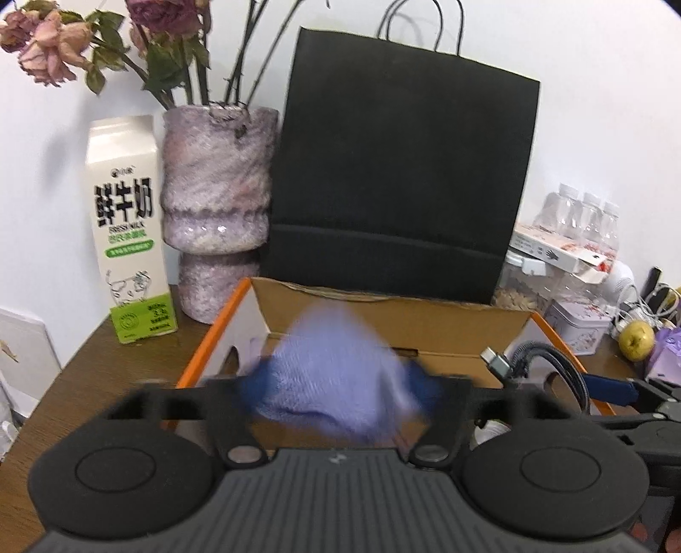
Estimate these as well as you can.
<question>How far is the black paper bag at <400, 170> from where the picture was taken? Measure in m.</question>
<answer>0.284 m.</answer>
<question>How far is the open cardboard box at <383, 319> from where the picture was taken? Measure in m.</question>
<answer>0.329 m.</answer>
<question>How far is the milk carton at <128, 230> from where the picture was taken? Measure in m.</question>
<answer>0.249 m.</answer>
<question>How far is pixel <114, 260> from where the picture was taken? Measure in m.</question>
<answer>0.251 m.</answer>
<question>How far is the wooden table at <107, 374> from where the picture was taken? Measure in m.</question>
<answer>0.243 m.</answer>
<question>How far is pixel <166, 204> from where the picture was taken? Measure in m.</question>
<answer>0.274 m.</answer>
